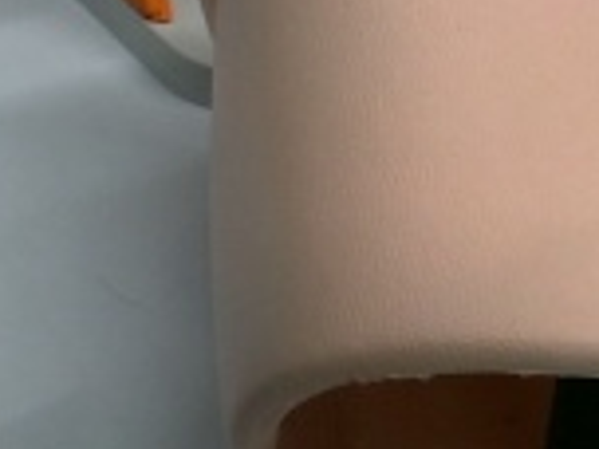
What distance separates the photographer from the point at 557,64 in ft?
0.301

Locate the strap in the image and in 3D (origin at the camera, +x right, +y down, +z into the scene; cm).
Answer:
[581,139], at (2.7, -0.8, 8.7)

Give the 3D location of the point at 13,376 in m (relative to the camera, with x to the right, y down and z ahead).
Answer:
(-0.053, 0.028, 0.151)

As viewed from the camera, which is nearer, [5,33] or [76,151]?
[76,151]

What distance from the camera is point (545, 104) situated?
0.089 metres

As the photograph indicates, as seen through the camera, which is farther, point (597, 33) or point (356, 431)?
point (356, 431)

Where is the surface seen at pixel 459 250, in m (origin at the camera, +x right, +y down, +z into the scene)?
(0.014, 0.003, 0.080)

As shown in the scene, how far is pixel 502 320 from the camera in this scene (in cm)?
7.6

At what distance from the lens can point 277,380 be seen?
8.3 cm

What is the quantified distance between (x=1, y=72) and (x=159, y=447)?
0.117m

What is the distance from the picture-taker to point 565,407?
3.85 inches

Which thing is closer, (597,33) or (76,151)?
(597,33)

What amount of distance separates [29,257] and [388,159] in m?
0.108

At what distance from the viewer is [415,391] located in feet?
0.451

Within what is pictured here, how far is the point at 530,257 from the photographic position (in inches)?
3.13

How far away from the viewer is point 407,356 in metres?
0.077

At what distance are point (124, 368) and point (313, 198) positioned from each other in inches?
3.25
